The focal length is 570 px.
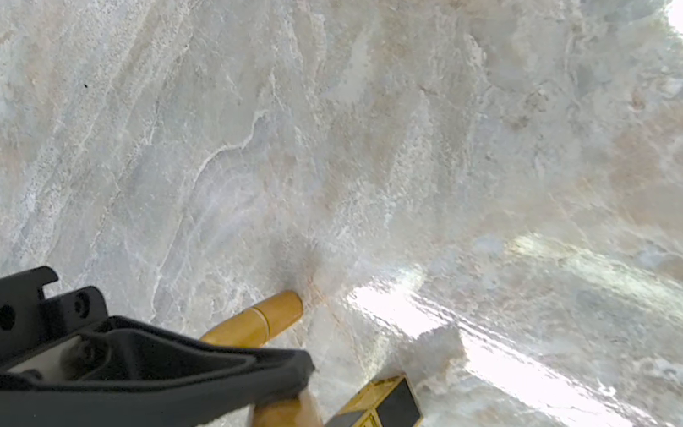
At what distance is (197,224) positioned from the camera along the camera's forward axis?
1.156 feet

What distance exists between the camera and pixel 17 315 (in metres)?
0.16

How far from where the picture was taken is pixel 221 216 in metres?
0.34

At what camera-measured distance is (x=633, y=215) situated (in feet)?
0.77

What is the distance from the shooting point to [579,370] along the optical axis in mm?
254

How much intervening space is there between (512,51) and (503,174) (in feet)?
0.16

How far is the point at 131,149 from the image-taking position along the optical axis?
1.220ft

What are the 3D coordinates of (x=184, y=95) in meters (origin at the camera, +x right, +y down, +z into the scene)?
(-0.098, -0.069, 0.340)

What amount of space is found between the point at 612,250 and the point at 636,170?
0.03 m

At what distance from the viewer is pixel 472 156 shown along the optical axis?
26.0 cm

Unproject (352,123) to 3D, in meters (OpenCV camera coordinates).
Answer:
(0.004, -0.044, 0.287)

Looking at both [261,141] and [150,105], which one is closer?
[261,141]

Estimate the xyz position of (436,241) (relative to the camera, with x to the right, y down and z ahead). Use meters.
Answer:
(0.043, 0.011, 0.276)

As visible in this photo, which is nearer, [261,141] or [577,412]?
[577,412]

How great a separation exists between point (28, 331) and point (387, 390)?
0.17m

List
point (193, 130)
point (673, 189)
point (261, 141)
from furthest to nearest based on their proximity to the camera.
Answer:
point (193, 130) → point (261, 141) → point (673, 189)

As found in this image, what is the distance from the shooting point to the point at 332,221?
302 mm

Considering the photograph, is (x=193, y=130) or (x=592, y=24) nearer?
(x=592, y=24)

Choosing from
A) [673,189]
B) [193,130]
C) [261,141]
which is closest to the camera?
[673,189]

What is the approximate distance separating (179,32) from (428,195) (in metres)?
0.18

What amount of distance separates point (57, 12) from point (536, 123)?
1.107 ft

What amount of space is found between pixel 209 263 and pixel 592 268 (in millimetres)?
215

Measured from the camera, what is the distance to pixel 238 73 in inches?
12.48
